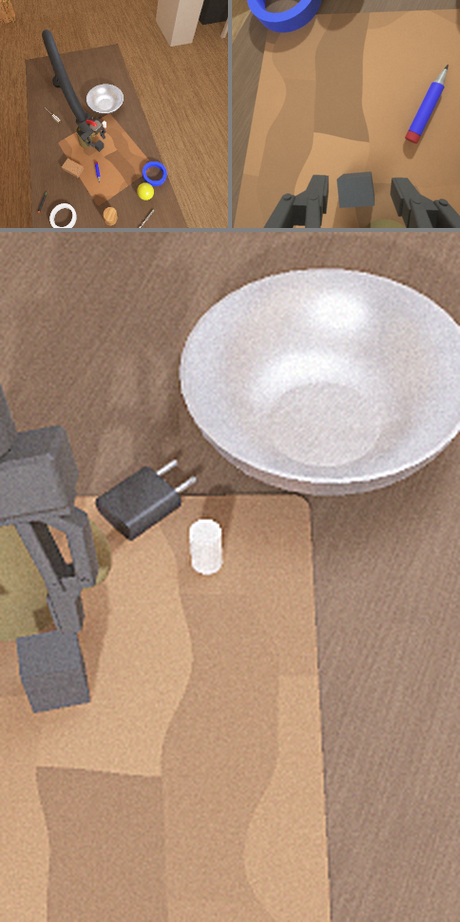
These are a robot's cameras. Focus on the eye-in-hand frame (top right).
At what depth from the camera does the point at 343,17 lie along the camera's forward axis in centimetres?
26.4

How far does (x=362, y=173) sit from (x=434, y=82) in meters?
0.13

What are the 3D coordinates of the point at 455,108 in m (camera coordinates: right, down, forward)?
(0.122, -0.006, 0.223)

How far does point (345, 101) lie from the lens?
242mm

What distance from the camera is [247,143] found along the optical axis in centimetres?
25.4

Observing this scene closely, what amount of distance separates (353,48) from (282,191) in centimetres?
20.0

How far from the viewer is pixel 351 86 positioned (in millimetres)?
245

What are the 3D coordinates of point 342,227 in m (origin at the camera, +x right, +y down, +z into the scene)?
(-0.004, 0.126, 0.217)

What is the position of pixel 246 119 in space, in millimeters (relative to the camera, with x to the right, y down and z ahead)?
(-138, 8, 261)

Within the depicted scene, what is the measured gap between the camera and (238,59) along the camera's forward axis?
280mm

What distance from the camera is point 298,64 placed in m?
0.26

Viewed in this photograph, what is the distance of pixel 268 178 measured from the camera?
23.9cm

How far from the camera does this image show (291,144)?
242 mm

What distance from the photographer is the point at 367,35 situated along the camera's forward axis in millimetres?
254
